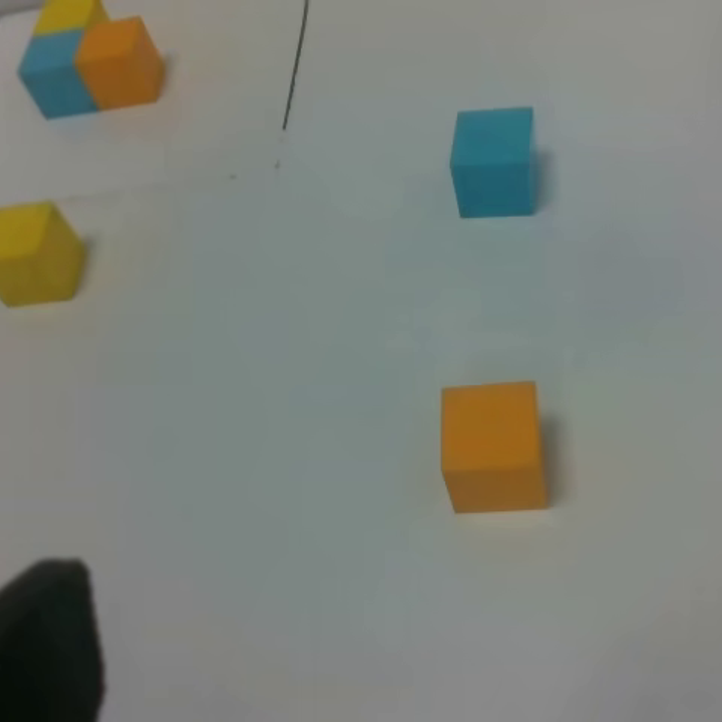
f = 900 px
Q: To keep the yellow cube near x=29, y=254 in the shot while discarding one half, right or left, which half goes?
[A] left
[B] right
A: B
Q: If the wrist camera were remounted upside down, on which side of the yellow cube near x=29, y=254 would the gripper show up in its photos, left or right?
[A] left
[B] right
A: A
